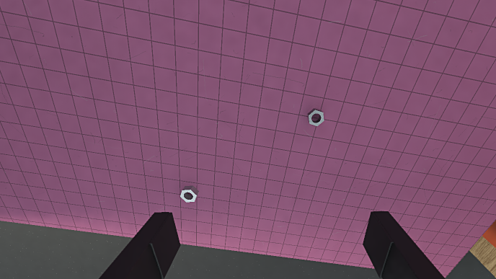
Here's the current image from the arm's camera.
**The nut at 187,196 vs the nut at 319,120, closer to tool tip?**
The nut at 319,120

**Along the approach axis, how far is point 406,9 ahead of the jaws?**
6.0 inches

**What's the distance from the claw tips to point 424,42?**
9.2 inches

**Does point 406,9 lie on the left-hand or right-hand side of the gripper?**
Right

